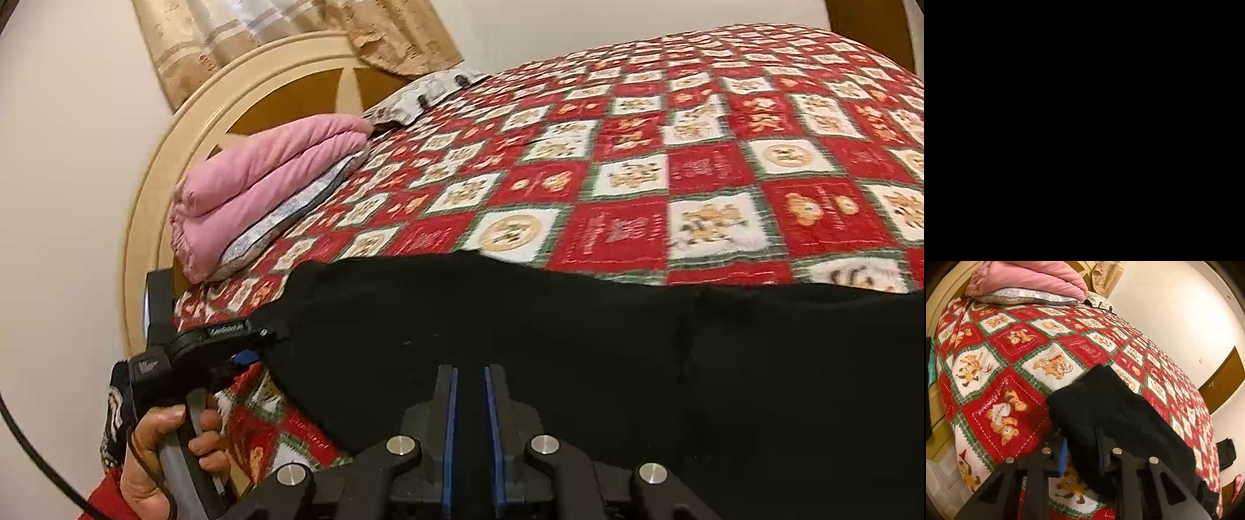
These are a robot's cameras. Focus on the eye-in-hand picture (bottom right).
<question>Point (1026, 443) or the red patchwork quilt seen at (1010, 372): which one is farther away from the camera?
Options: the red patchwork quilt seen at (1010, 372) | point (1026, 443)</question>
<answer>the red patchwork quilt seen at (1010, 372)</answer>
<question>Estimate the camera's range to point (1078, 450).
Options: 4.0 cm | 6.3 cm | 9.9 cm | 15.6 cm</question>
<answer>9.9 cm</answer>
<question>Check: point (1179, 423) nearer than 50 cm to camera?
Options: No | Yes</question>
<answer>Yes</answer>
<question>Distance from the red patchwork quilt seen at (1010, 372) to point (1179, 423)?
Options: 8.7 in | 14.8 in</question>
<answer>14.8 in</answer>
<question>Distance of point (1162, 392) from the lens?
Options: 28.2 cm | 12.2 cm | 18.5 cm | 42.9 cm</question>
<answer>28.2 cm</answer>
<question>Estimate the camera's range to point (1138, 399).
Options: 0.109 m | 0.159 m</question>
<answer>0.159 m</answer>
